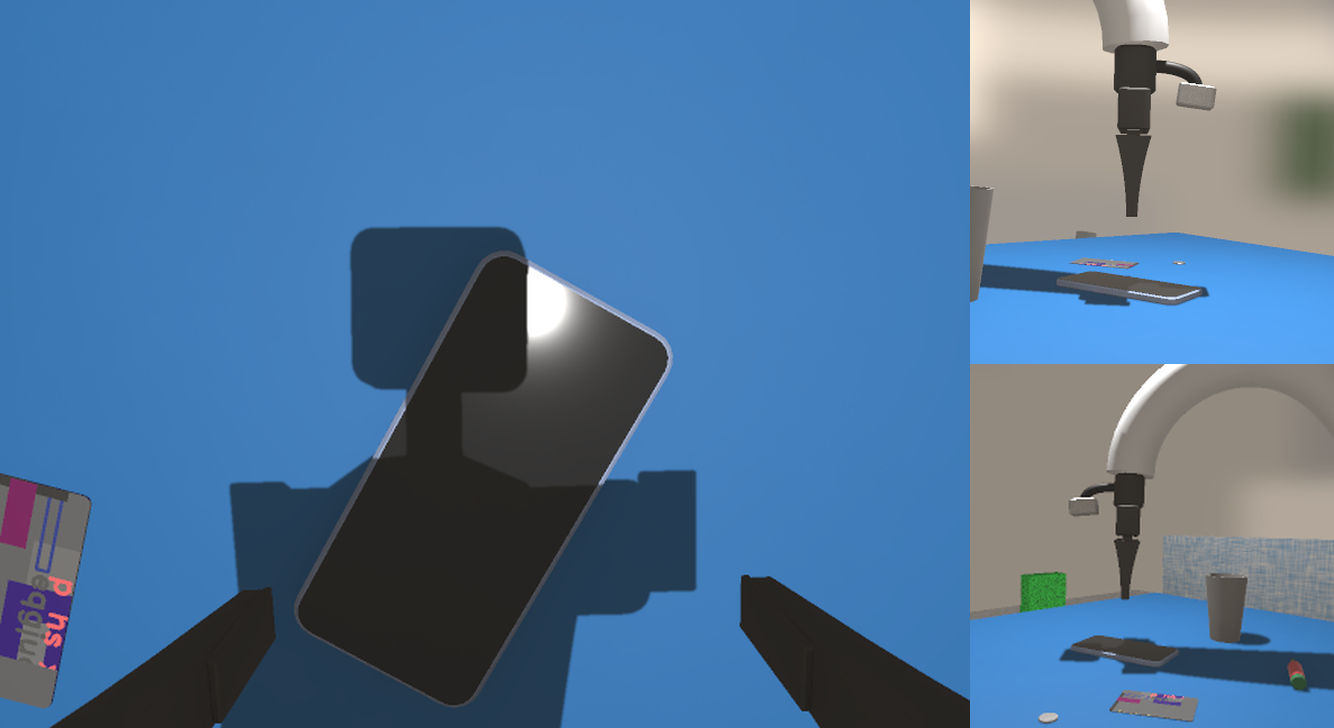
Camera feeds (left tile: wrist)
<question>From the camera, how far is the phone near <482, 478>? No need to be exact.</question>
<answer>201 millimetres</answer>
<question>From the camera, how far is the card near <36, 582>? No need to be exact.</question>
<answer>216 millimetres</answer>
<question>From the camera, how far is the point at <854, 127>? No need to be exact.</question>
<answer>195 millimetres</answer>
